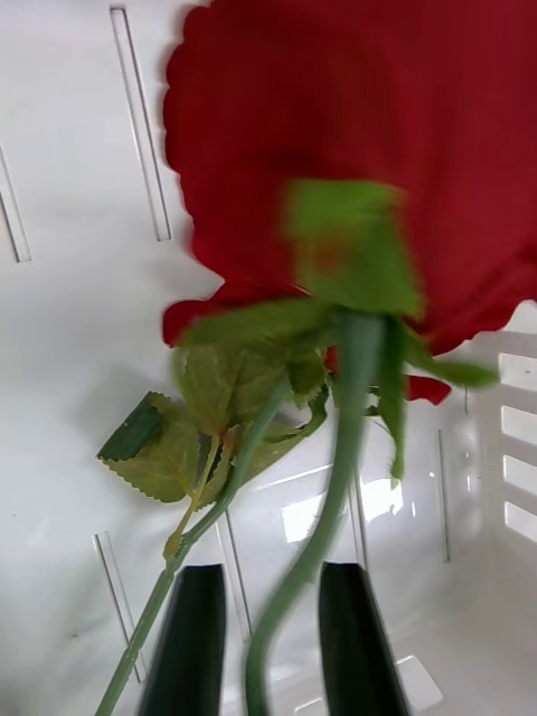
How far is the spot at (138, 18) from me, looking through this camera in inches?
5.8
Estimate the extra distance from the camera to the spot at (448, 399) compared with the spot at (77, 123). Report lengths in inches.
2.7
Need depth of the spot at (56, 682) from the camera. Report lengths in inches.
6.9
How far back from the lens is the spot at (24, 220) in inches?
5.8
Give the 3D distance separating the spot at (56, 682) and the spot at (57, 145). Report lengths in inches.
8.1
